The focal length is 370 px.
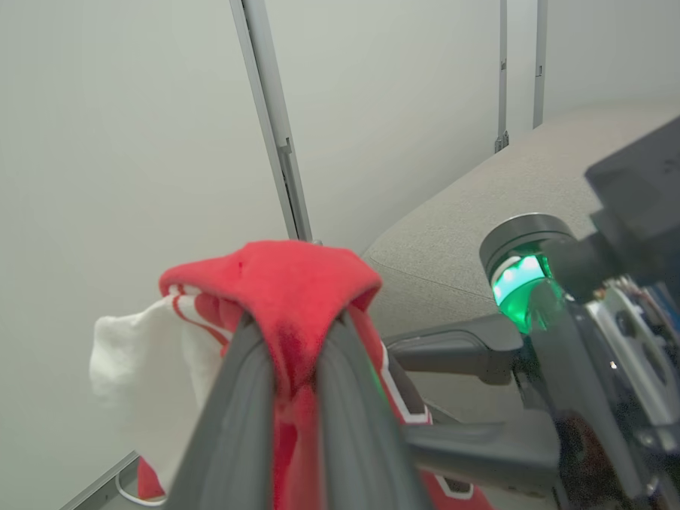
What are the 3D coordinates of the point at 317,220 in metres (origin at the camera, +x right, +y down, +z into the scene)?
(-0.056, -0.084, 0.891)

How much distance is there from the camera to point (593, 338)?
11.8 centimetres

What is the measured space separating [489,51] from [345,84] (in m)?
0.753

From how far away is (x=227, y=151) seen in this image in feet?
2.182

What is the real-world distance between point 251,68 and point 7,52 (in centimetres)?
37.9

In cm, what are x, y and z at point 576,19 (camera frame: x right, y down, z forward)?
(73.6, -73.2, 115.0)

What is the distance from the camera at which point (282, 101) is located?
732 millimetres

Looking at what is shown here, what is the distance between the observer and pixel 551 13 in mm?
1195

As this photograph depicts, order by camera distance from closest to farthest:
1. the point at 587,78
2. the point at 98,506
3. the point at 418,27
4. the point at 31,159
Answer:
the point at 31,159 → the point at 98,506 → the point at 418,27 → the point at 587,78

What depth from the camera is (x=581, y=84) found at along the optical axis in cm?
123.4

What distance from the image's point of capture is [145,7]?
50.2cm

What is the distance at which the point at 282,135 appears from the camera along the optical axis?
75.5cm

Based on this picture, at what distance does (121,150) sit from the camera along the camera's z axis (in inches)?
20.74

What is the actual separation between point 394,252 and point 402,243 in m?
0.021

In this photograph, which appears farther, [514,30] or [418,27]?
[514,30]

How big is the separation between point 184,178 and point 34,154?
22.1 centimetres

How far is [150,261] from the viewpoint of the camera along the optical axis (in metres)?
0.602

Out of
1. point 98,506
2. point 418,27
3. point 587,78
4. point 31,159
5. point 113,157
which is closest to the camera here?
point 31,159

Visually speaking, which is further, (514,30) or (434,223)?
(514,30)

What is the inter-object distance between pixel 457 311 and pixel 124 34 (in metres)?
0.616

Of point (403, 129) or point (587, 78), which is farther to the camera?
point (587, 78)

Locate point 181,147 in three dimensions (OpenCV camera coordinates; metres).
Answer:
(-0.272, -0.186, 0.598)

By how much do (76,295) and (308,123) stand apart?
0.561 m
